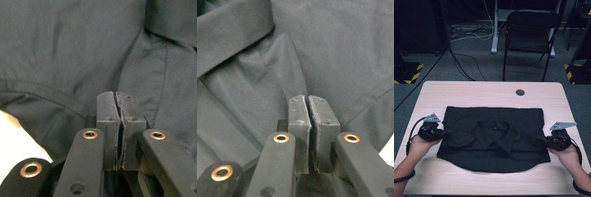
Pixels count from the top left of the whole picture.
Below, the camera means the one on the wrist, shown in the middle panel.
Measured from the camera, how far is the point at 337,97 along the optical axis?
166 millimetres

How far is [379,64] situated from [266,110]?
0.114 m

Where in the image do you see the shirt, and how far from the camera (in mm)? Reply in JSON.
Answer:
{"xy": [322, 53], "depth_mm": 187}

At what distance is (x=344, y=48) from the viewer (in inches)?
7.33

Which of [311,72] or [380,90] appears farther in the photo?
[311,72]

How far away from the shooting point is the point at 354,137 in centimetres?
7.3

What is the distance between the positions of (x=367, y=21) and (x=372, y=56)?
0.157ft

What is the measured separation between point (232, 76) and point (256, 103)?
0.043m

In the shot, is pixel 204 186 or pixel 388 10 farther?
pixel 388 10

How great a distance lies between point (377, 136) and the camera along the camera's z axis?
142mm

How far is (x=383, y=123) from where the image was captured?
0.477 feet

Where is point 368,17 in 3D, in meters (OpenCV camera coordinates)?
(0.080, -0.089, 0.197)

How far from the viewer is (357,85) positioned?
16.6 cm

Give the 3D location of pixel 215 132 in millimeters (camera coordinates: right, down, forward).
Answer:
(-74, 31, 161)

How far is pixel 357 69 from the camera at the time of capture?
0.173 m

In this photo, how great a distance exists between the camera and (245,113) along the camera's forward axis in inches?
6.40

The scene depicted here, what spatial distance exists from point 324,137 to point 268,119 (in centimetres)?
8.7

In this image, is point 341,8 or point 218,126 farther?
point 341,8
